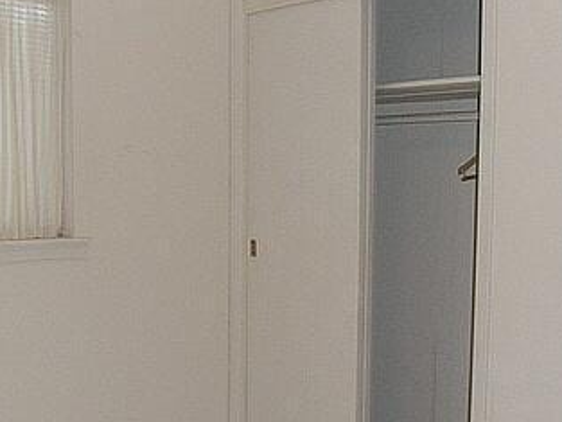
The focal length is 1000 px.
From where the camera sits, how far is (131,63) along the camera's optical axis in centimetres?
378

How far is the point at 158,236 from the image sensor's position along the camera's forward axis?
3.89 meters

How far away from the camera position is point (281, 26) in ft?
13.0

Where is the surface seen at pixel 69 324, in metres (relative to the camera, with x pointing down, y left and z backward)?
(0.41, 0.78, -3.61)

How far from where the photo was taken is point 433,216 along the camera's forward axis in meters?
4.27

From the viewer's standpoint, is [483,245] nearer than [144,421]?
Yes

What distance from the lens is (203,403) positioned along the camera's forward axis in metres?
4.06

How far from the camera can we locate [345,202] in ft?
12.2

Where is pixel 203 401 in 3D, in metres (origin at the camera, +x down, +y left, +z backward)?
(0.78, 0.32, -4.06)

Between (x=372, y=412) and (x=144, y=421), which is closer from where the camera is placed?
(x=144, y=421)

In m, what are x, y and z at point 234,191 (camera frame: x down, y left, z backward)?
(-0.08, 0.19, -4.12)

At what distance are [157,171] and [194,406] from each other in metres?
0.97

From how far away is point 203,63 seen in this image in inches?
158

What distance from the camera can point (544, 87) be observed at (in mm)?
3079

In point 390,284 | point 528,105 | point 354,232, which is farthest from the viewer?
point 390,284

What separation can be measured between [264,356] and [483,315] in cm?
112

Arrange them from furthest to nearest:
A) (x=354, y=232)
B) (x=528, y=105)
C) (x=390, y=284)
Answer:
(x=390, y=284) > (x=354, y=232) > (x=528, y=105)

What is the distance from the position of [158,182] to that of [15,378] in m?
0.94

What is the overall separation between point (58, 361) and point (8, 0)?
1282mm

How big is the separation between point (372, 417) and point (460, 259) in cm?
89

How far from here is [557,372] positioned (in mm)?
3039

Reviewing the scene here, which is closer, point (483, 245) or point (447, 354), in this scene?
point (483, 245)

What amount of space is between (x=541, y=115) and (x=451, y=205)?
114cm
